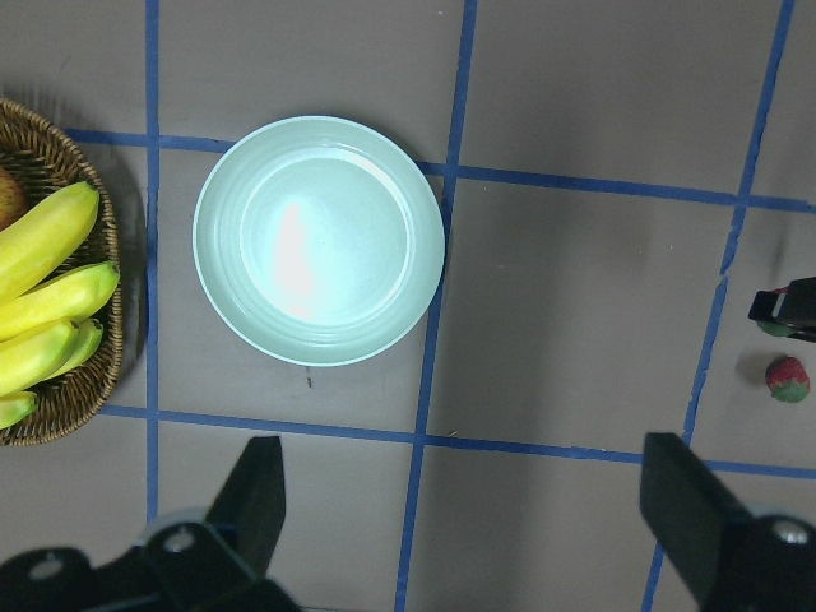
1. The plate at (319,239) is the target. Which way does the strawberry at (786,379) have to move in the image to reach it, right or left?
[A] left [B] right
[A] left
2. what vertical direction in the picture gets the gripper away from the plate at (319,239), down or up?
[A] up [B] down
[B] down
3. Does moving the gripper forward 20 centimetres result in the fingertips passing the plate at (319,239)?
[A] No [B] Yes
[A] No
